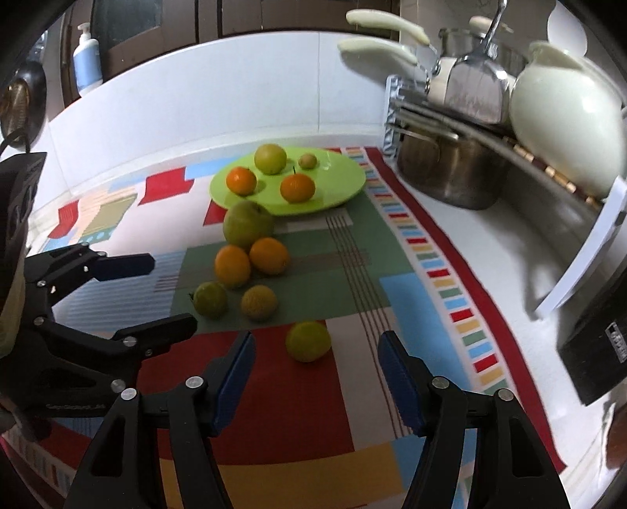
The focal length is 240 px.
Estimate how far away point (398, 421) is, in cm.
12.7
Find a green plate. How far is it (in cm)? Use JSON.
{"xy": [345, 184], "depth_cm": 30.6}
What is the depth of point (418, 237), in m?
0.253
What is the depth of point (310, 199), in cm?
28.3
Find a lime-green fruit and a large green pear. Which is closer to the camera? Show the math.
Lime-green fruit: pixel (307, 341), depth ~ 14.6 cm
Large green pear: pixel (247, 223), depth ~ 20.6 cm
Compare the depths: 14.6 < 20.6
Answer: lime-green fruit
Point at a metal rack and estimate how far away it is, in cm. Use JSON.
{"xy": [470, 125], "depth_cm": 20.3}
